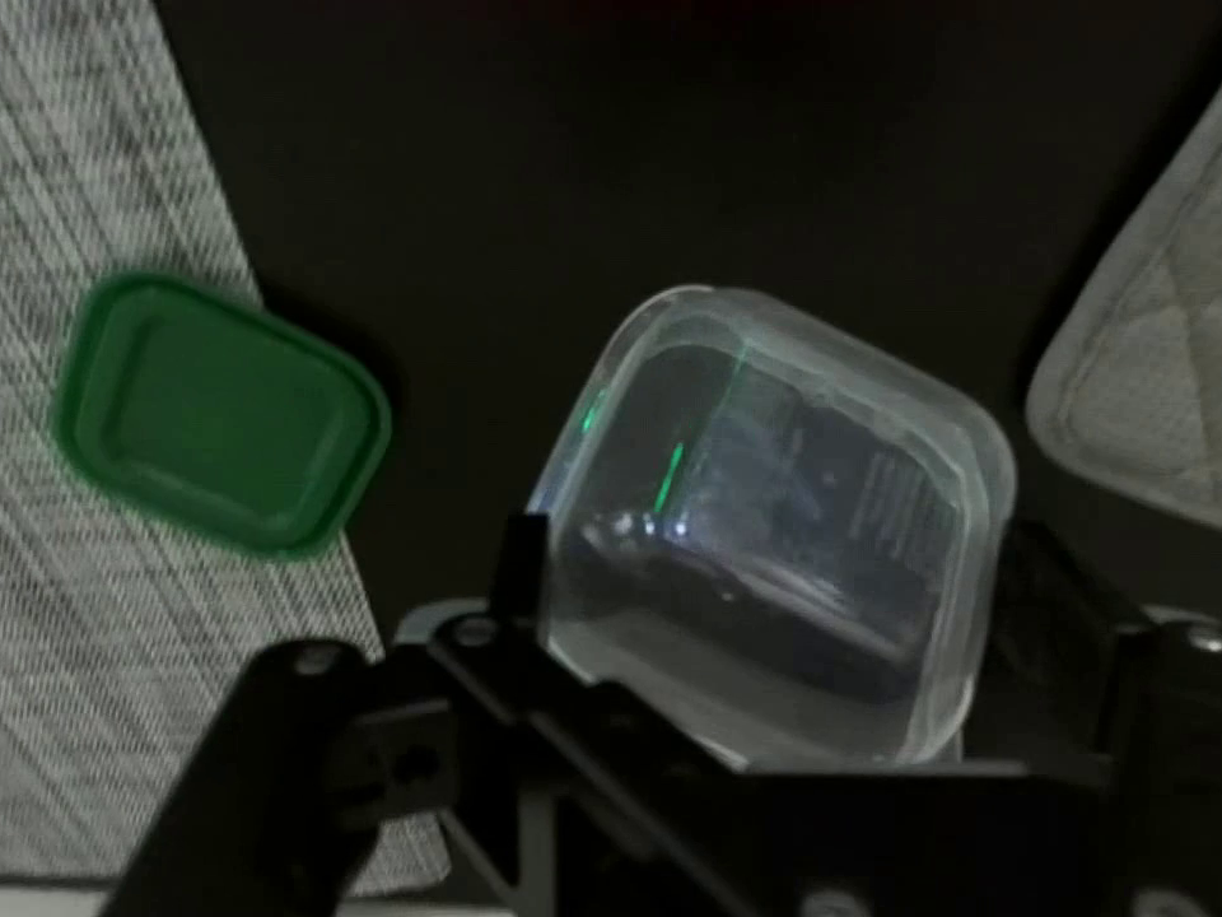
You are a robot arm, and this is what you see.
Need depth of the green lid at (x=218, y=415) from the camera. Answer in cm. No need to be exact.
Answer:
It's 28 centimetres away.
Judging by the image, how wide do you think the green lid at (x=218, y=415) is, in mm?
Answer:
My estimate is 92 millimetres.
